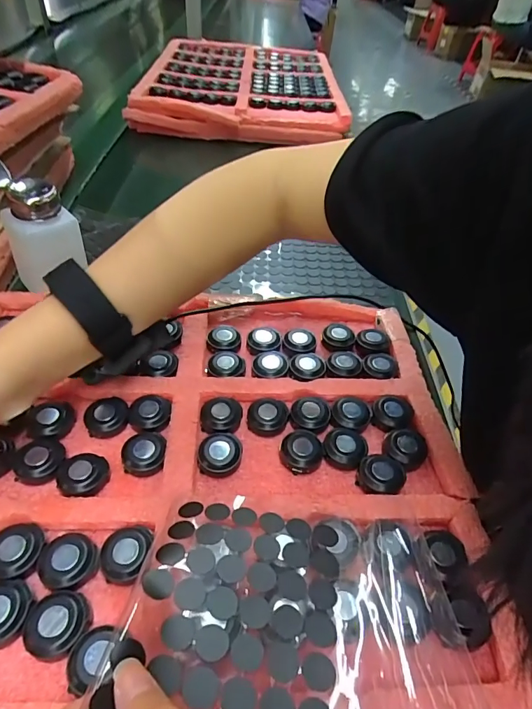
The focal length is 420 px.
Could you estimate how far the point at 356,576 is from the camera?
23.5 centimetres

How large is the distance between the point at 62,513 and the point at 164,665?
0.12 m

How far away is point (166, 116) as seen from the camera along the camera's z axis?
0.72 meters

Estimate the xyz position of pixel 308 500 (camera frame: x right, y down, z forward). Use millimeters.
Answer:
(27, 92, 265)

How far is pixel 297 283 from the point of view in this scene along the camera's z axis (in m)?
0.47

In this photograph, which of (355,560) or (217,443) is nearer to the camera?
(355,560)

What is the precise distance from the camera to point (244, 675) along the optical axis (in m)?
0.17

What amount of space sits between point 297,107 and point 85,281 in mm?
689

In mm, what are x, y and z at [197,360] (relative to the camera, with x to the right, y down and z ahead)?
(-55, 5, 343)

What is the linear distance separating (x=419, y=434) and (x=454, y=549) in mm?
80

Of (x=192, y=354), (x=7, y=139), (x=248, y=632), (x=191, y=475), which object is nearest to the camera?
(x=248, y=632)

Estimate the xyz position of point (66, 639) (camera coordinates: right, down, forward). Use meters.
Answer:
(-0.098, 0.141, 0.208)

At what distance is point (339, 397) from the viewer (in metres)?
0.33

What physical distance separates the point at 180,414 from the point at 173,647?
0.16 m

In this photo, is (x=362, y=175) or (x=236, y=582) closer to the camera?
(x=236, y=582)

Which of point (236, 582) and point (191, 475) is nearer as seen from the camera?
point (236, 582)

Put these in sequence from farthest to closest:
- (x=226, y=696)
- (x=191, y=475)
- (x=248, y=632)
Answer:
1. (x=191, y=475)
2. (x=248, y=632)
3. (x=226, y=696)

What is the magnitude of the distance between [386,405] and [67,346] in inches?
8.80

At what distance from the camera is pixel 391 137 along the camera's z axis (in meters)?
0.23

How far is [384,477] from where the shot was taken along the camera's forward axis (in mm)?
278

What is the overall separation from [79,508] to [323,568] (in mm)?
147

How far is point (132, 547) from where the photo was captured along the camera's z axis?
0.24m

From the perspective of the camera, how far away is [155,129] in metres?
0.74
